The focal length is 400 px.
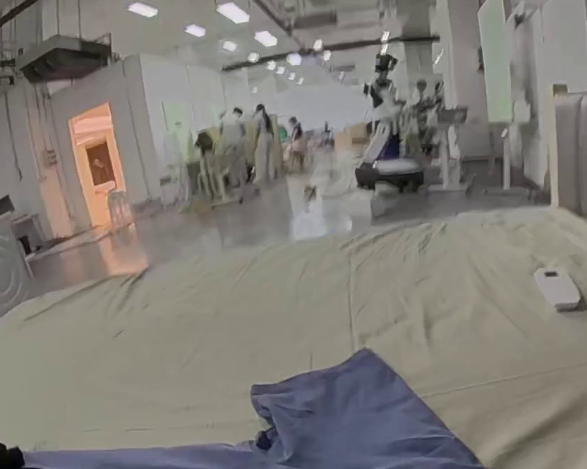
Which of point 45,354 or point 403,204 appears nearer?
point 45,354

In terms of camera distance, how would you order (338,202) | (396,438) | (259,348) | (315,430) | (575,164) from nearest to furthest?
(396,438) < (315,430) < (259,348) < (575,164) < (338,202)

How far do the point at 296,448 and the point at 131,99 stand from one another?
7.963 meters

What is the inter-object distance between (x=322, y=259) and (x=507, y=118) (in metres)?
3.349

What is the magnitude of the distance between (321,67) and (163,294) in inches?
288.29

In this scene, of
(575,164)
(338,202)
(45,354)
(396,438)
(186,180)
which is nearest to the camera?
(396,438)

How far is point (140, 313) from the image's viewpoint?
0.854 m

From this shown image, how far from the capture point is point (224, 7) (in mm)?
7219

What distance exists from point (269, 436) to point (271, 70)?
7.929 metres

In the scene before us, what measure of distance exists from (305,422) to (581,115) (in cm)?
94.6

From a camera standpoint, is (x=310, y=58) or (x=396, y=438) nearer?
(x=396, y=438)

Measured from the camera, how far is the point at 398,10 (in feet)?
22.632

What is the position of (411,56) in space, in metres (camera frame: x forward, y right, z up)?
(7.020, 1.990, 3.449)

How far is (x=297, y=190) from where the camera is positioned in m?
5.682

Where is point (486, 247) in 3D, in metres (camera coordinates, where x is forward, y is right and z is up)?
(0.783, 0.404, -0.016)

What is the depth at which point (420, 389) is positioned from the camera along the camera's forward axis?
400mm

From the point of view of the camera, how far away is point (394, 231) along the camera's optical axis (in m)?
1.022

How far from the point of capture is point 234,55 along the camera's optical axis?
755.1 cm

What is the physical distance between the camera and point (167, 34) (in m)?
7.392

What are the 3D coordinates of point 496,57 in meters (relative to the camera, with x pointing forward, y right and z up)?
(3.665, 1.953, 1.988)

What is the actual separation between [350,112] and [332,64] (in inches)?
41.29

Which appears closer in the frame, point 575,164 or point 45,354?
point 45,354

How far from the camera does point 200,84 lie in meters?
7.625
